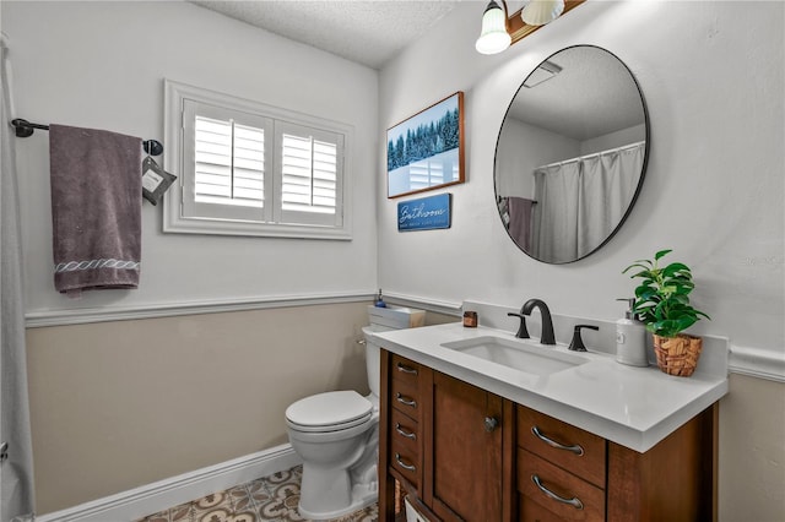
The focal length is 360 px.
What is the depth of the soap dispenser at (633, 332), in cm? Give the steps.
Opposite edges: (630, 298), (632, 366)
True size ≈ 21.6 cm
Apparent size = √((632 − 630)² + (366 − 298)²) = 68 px
Depth = focal length × true size / apparent size = 360 × 21.6 / 68 = 114.4 cm
